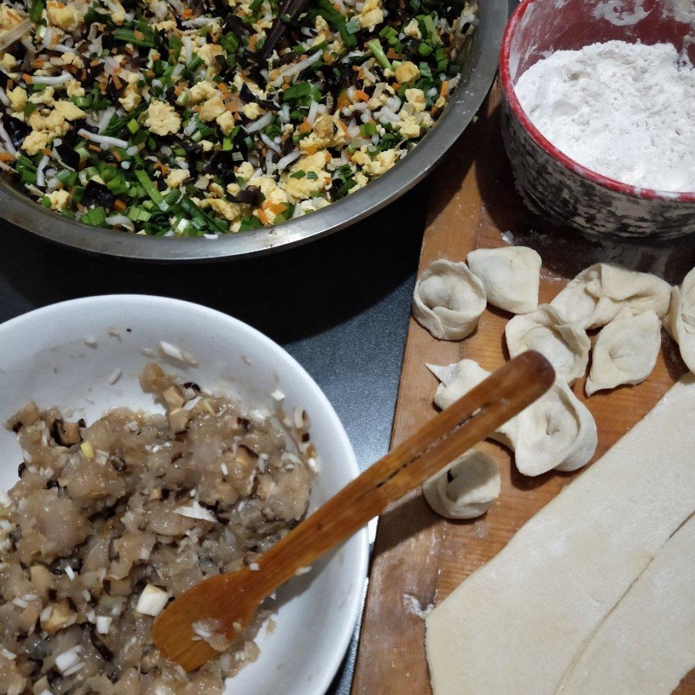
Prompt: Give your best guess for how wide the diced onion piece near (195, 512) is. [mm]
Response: roughly 8 mm

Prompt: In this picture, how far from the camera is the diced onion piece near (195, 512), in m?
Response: roughly 0.443 m

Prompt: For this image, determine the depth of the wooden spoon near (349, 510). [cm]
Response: roughly 39.8 cm

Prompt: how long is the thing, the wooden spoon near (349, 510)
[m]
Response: roughly 0.192 m

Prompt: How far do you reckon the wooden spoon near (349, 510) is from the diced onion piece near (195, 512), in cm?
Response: roughly 8.2 cm

